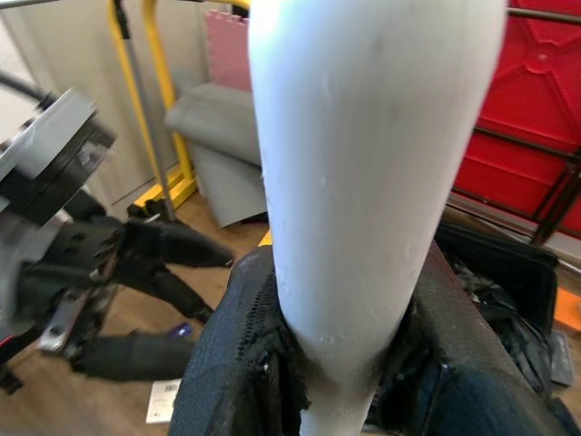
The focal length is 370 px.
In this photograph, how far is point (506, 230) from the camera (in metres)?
1.002

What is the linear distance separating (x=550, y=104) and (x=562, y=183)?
0.646 feet

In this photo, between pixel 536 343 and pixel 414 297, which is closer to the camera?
pixel 414 297

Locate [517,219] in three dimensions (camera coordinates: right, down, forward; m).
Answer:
(0.607, 0.012, 0.981)

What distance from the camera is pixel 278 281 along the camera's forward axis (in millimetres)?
63

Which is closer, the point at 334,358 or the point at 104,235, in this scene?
the point at 334,358

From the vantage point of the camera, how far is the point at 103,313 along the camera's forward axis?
0.191 meters

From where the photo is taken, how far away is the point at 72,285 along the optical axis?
17.3 cm

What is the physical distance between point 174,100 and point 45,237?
1.005 m

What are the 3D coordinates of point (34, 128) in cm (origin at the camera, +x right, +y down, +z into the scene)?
(-10.3, -3.5, 14.6)

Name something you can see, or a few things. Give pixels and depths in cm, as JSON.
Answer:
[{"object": "handle", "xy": [363, 182], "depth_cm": 5.4}]

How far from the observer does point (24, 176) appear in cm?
14.7

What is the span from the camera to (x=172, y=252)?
0.243 meters

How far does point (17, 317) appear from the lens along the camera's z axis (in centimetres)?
17.3

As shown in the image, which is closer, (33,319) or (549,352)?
(33,319)

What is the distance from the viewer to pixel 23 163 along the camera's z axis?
14.5cm
